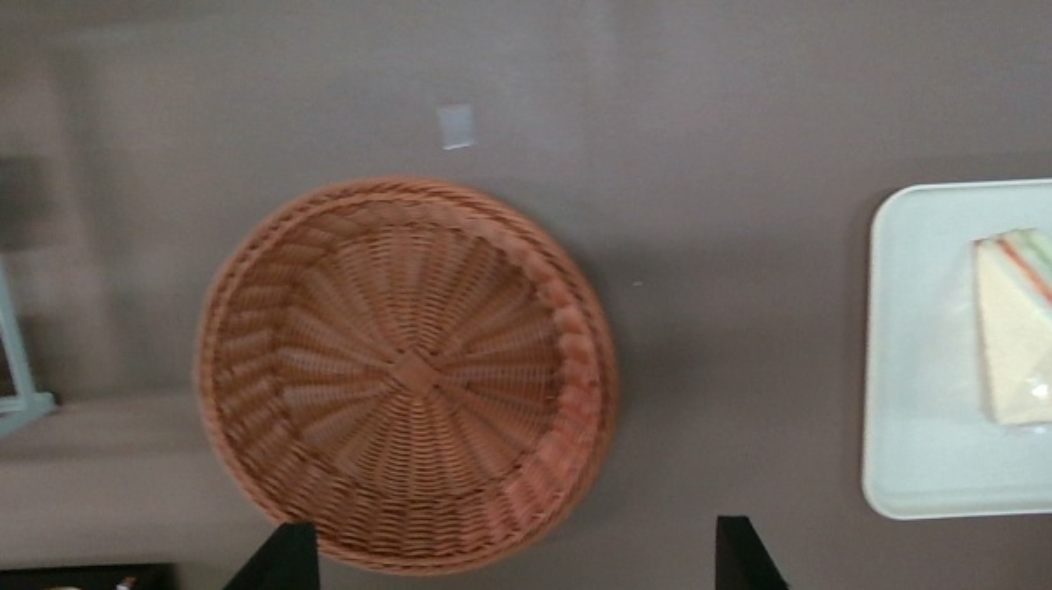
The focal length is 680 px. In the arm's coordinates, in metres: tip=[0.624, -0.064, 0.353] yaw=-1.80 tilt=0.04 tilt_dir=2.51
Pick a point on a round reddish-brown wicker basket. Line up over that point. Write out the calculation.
Round reddish-brown wicker basket: at (410, 375)
Where the gripper would land: (549, 269)
Error right in the image ≈ -0.109 m
Error up in the image ≈ -0.089 m
Image right, in the arm's axes = (cos(yaw), sin(yaw)) = (cos(-1.80), sin(-1.80)) = (-0.227, -0.974)
Image up, in the arm's axes = (-sin(yaw), cos(yaw)) = (0.974, -0.227)
Move = error right × image right + error up × image up = -0.109 × (-0.227, -0.974) + (-0.089) × (0.974, -0.227) = (-0.062, 0.126) m
Goal = tip + move = (0.624, -0.064) + (-0.062, 0.126) = (0.562, 0.062) m
Length of the move = √((-0.062)² + 0.126²) = 0.140 m
Lined up to begin with (within 0.02 m)? 0.140 ≥ 0.02, so no
